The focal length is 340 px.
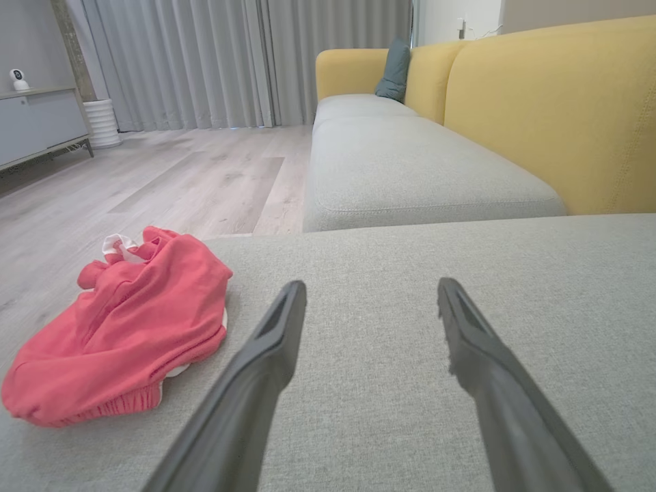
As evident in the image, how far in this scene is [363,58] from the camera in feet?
8.459

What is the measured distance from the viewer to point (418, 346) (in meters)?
0.265

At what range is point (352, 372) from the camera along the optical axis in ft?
0.825

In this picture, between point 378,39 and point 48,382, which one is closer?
point 48,382

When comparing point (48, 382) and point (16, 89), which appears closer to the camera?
point (48, 382)

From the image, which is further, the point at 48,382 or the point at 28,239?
the point at 28,239

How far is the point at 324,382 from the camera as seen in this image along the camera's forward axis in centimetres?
24.7

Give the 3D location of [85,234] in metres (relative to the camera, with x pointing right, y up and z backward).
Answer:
(-0.993, 0.047, -1.476)

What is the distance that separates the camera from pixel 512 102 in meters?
0.940

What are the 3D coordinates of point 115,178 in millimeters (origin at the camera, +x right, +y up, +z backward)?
(-1308, 418, -2222)

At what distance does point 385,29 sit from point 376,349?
3821 mm

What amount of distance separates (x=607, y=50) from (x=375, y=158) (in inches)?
20.89

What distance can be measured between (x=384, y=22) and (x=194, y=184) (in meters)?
2.615

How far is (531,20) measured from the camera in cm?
133.3

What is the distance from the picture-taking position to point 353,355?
26.5 cm

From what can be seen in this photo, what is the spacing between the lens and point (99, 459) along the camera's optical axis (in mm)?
221

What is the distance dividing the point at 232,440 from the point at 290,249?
389 mm

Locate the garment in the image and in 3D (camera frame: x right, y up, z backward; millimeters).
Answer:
[130, 320], at (-142, -55, -256)
